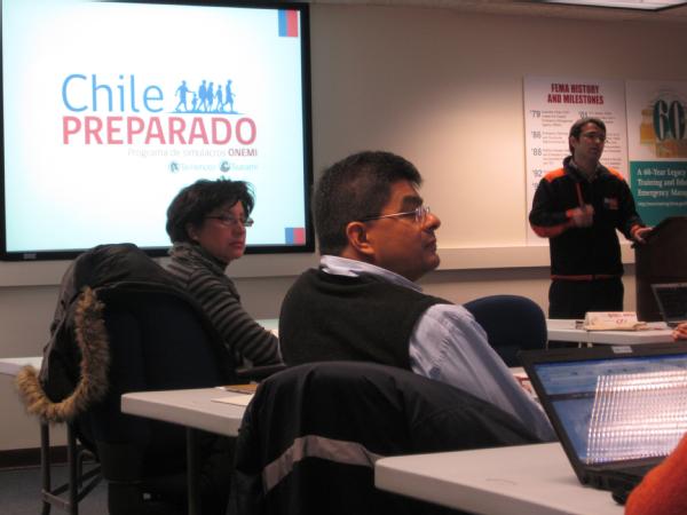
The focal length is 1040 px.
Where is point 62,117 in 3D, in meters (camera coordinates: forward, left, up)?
(5.60, 1.51, 0.75)

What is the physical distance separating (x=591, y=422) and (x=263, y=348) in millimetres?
2026

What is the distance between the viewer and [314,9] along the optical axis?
19.9 ft

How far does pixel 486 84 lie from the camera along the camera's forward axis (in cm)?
646

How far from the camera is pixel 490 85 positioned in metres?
6.48

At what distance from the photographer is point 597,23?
675cm

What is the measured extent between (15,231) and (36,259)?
0.18 metres

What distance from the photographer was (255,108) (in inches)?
233

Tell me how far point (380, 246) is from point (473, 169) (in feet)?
15.0

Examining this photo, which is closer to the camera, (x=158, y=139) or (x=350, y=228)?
(x=350, y=228)

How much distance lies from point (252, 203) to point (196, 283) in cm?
51

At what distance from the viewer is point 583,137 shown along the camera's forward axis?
5.20 meters

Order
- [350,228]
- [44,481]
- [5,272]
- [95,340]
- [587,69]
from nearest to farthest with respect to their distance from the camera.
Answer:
[350,228] < [95,340] < [44,481] < [5,272] < [587,69]

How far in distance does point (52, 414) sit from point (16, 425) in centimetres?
318

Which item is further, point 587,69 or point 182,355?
point 587,69

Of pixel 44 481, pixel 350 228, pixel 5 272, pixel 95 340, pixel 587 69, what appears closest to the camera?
pixel 350 228

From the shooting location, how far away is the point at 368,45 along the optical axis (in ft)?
20.4

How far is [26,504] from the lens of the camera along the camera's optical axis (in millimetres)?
4711

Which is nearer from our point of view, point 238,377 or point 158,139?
point 238,377

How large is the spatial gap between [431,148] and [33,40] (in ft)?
7.80

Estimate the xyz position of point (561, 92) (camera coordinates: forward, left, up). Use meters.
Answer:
(6.63, -1.39, 1.05)

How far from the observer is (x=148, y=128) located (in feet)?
18.9

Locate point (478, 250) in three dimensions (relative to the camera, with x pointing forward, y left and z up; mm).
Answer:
(6348, -818, 45)
